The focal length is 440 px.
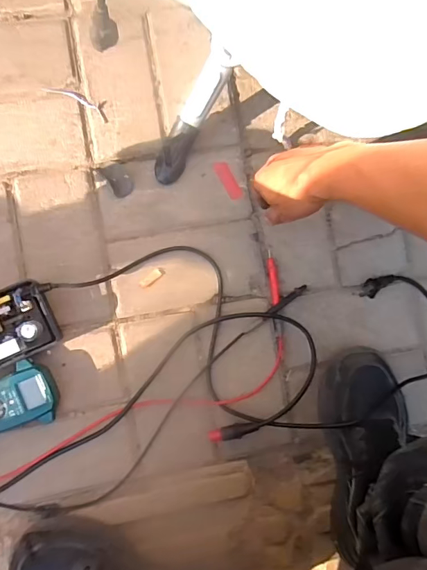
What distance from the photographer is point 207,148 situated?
0.567m

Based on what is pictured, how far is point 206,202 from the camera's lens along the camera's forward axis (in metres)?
0.565

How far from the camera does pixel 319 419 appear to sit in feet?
1.835

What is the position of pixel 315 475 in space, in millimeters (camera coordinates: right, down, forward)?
(133, 248, 567)

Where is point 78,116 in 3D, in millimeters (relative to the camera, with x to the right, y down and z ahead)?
(-172, -215, 557)

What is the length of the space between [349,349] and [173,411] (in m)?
0.244

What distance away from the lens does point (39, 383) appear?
1.658 feet

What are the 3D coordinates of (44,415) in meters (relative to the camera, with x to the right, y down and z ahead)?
(-0.197, 0.151, 0.508)

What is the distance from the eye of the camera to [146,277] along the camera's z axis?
547 mm

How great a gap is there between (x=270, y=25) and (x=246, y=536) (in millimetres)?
599

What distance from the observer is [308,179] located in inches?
15.59

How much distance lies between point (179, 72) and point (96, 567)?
0.601m

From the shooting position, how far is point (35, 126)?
1.796 ft

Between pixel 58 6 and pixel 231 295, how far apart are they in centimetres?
43.5

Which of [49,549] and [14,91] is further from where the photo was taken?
[14,91]

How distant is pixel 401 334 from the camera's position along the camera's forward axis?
1.938 ft

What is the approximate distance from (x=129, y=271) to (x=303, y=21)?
33.6 centimetres

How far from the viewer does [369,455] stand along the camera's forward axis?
1.603ft

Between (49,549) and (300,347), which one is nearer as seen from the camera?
(49,549)

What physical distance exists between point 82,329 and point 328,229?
0.349 meters
